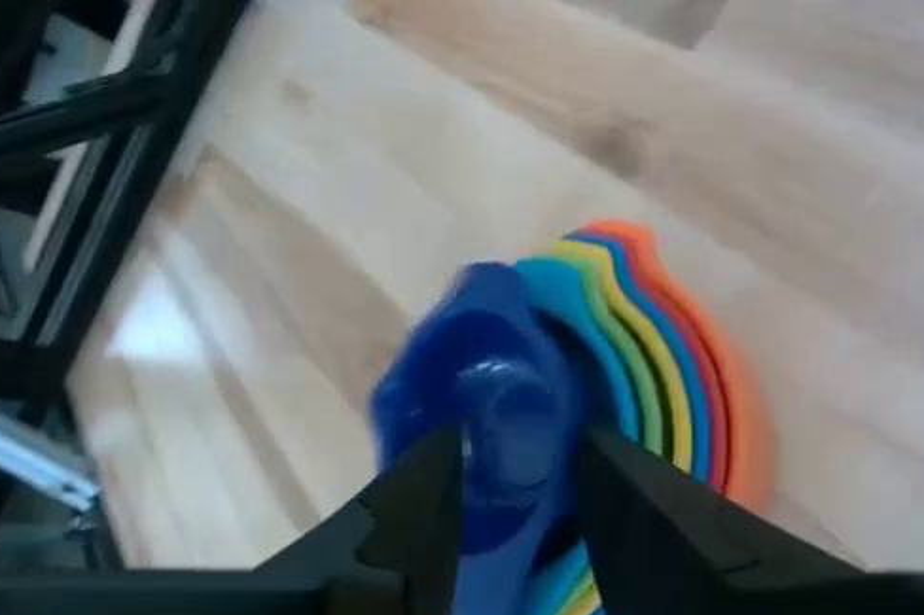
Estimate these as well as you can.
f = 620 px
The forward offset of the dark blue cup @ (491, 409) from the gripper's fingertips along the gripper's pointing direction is 27 millimeters.
